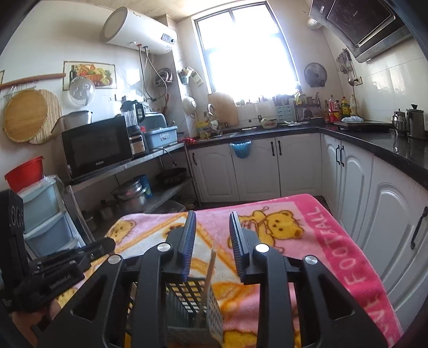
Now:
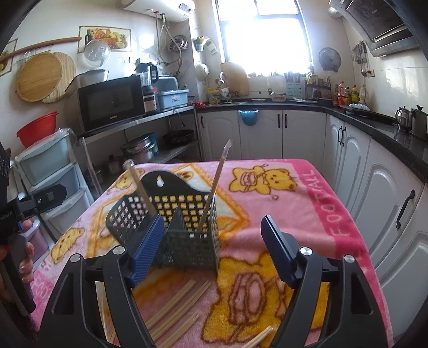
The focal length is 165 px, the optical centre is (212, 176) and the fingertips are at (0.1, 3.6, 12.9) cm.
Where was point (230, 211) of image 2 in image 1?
[231, 273]
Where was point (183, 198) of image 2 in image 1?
[175, 284]
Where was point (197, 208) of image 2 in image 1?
[192, 291]
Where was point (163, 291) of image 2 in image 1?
out of view
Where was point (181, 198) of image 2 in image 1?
[172, 284]
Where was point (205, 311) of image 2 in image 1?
out of view
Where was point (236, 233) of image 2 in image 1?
[240, 302]
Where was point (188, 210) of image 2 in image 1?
[181, 293]
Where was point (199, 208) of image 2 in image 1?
[195, 291]
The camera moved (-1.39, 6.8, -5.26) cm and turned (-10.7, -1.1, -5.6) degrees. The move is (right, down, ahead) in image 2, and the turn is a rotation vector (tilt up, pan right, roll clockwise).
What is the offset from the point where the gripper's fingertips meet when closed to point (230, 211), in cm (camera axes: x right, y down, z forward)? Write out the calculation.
Same point in image 1: (231, 273)
Lens distortion: too large to triangulate
Depth by eye ≈ 39.1 cm
Right of the camera ≈ 4.4 cm
Down from the camera ≈ 8.4 cm
Offset = (right, down, depth) − fingertips = (4.4, 8.4, 39.1) − (0.1, 3.6, 12.9) = (4.3, 4.8, 26.2) cm
Is that point where the fingertips would close? no
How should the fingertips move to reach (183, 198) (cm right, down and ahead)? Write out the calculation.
Same point in image 1: (175, 284)
Lens distortion: too large to triangulate
Depth by eye ≈ 26.8 cm
Right of the camera ≈ -4.8 cm
Down from the camera ≈ 3.7 cm
Offset = (right, down, depth) − fingertips = (-4.8, 3.7, 26.8) − (0.1, 3.6, 12.9) = (-4.9, 0.1, 13.9) cm
Is that point where the fingertips would close? no
